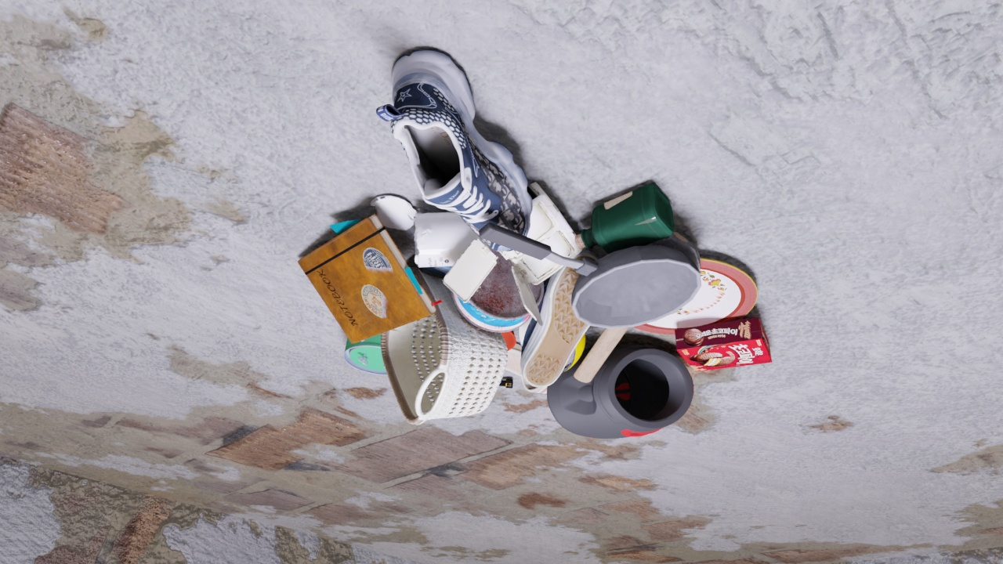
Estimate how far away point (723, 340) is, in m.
1.202
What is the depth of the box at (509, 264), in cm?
97.8
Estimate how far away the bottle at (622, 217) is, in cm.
96.5
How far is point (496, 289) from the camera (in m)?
1.037
